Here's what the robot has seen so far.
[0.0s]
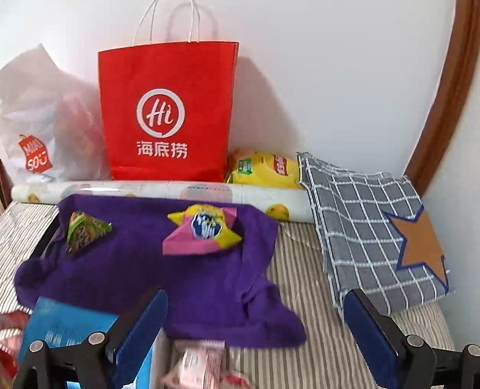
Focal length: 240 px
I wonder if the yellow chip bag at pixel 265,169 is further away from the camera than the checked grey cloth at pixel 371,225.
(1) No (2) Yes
2

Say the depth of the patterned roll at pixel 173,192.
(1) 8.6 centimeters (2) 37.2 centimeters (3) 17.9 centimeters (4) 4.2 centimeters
2

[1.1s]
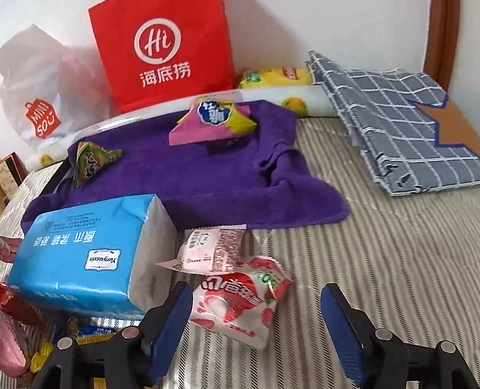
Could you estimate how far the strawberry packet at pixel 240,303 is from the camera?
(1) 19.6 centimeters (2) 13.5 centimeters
2

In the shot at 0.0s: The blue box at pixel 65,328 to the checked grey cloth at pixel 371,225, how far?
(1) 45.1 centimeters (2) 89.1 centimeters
1

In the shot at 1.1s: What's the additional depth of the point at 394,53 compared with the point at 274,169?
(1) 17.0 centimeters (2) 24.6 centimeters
1

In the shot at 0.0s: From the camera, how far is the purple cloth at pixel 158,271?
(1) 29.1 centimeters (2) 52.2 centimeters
1

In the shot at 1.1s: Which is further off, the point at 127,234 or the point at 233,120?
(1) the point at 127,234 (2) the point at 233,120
2

